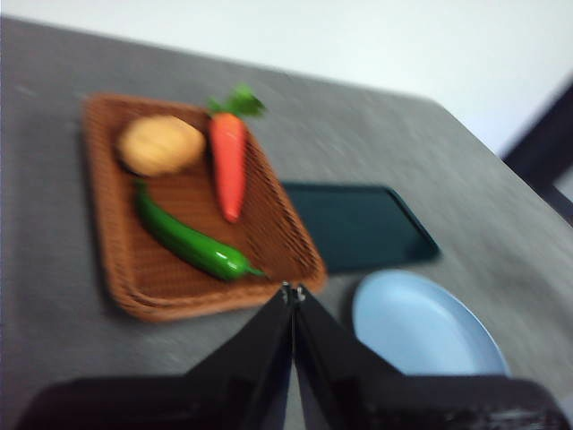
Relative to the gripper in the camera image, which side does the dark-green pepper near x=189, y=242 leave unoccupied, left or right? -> right
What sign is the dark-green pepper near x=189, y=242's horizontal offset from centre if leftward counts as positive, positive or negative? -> positive
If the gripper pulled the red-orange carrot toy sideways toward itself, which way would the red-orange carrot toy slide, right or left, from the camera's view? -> right
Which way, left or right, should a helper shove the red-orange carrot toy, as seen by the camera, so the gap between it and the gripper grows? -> left
